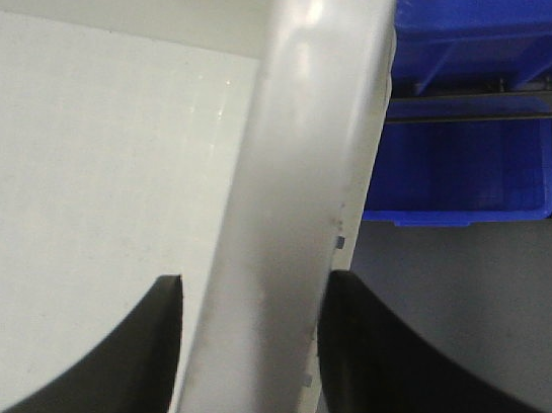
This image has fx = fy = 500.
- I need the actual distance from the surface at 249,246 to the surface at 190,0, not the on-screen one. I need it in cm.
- 18.8 centimeters
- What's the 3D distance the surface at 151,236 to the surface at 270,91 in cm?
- 23.8 centimeters
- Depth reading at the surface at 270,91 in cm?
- 8.1 centimeters
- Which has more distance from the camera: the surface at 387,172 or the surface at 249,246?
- the surface at 387,172
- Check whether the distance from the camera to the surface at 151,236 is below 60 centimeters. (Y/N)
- Y
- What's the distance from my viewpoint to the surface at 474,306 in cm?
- 100.6 centimeters
